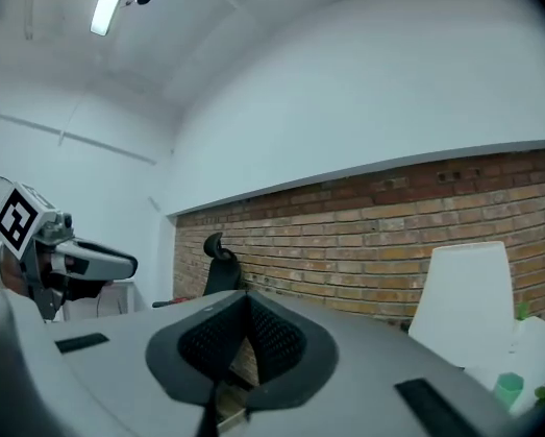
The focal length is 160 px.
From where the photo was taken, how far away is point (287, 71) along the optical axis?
879 millimetres

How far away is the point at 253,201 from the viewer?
1.082m

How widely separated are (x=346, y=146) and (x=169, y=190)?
1928mm

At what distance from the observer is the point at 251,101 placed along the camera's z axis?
1.038 metres

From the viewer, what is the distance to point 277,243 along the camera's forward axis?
92.8cm

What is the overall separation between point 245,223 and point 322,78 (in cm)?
103.5

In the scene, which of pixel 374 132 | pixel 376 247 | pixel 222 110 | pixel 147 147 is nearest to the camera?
pixel 374 132

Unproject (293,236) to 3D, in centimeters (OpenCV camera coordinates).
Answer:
(11.6, 9.8, 88.0)

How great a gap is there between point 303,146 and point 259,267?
0.738m

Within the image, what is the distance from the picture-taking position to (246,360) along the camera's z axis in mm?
895

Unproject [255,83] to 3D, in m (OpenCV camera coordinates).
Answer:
(-0.102, -1.092, 1.048)

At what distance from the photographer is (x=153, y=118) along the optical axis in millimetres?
1643

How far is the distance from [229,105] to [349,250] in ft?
4.798

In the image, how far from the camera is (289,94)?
842mm

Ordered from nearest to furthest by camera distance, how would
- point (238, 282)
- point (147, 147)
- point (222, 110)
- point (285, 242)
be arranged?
point (238, 282), point (285, 242), point (222, 110), point (147, 147)

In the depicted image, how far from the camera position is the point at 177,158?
5.645ft

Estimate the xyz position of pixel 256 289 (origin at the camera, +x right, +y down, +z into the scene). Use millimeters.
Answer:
(-91, 449, 954)

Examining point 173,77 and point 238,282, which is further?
point 173,77

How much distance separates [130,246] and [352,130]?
7.268 ft

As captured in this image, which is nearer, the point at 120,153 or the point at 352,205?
the point at 352,205

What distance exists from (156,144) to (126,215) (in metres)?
1.062

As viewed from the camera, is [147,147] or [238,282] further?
[147,147]

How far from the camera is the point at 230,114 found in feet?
3.834
